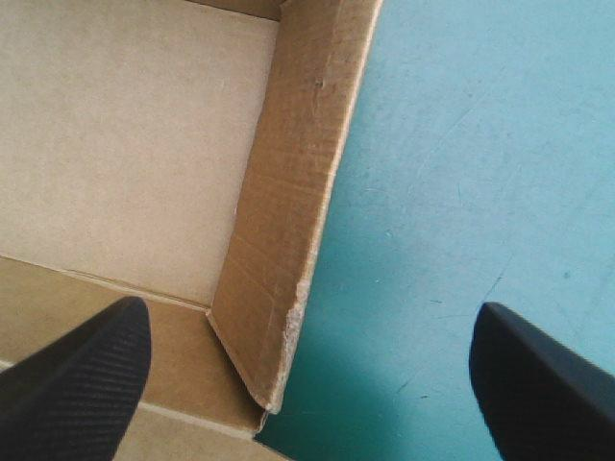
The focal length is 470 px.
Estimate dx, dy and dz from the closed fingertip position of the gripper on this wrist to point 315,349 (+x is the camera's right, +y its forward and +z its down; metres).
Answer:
(0.004, 0.161, 0.052)

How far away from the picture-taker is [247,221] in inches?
10.10

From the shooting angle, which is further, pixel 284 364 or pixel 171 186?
pixel 171 186

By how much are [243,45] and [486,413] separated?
23.6 cm

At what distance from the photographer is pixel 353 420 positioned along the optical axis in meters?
0.28

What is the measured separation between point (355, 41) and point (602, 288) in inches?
8.25

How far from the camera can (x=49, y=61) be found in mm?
289

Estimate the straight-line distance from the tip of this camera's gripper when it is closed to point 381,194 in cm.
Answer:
16.9

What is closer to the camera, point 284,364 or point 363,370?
point 284,364

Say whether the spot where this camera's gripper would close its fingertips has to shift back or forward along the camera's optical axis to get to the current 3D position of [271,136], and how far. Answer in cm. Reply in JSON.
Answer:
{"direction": "forward", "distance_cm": 12.6}

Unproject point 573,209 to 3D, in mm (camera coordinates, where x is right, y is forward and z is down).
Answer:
(152, 274, 1)

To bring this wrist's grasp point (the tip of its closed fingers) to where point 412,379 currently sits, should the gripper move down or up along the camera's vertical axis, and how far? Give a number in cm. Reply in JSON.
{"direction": "down", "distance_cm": 6.9}

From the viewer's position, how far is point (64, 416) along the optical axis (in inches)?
3.27

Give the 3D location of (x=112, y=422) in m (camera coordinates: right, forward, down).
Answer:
(-0.041, 0.102, 0.046)

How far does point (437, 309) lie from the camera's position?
0.917 feet

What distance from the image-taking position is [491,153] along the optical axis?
0.28 metres

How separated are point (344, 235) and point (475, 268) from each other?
0.08 metres

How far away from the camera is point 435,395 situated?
0.28 metres

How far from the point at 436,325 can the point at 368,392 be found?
2.22 inches

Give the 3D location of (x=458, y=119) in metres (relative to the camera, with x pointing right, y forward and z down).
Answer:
(0.089, 0.277, -0.052)

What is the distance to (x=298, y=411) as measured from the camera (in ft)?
0.93

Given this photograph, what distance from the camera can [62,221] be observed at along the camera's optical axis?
0.29 meters

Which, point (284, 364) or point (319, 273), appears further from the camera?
point (319, 273)

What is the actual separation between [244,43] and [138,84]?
0.07 meters
